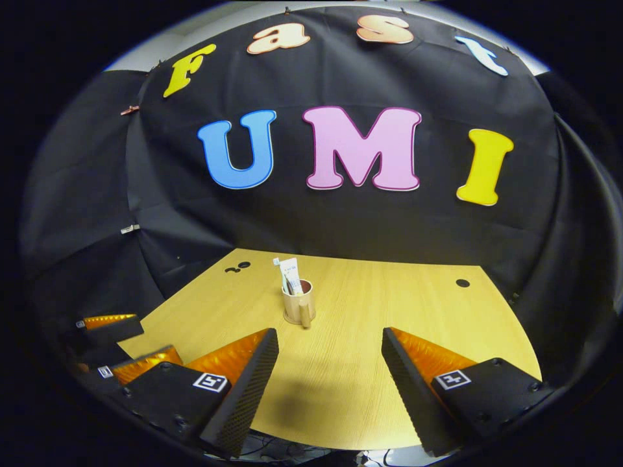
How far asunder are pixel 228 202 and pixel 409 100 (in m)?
0.79

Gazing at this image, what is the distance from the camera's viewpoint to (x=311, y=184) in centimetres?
68.4

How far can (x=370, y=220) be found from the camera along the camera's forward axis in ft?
2.31

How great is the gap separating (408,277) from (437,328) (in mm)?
281

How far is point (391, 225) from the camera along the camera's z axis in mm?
691

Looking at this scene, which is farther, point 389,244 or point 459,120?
point 389,244

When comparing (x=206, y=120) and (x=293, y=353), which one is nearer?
(x=293, y=353)

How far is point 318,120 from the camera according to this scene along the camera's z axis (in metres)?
0.56

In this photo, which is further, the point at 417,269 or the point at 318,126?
the point at 417,269

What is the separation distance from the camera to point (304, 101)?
540 millimetres

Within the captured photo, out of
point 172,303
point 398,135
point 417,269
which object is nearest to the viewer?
point 398,135

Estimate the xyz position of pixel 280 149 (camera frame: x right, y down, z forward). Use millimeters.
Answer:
(-109, -318, 644)

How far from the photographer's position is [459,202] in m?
0.57

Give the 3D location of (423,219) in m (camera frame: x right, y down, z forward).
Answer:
(0.384, -0.057, 0.646)

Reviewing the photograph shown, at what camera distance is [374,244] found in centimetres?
75.3

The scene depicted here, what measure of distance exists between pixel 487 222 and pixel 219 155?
102.8 cm

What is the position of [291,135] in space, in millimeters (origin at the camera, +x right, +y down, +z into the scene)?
(-69, -362, 610)

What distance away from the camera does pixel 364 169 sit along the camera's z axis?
61.5cm

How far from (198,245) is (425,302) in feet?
3.27

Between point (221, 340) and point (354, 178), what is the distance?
0.66 m

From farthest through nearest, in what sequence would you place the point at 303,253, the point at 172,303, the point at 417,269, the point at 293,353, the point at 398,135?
1. the point at 303,253
2. the point at 417,269
3. the point at 172,303
4. the point at 398,135
5. the point at 293,353

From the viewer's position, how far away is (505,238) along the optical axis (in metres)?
0.56

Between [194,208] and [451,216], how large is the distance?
1.06 m
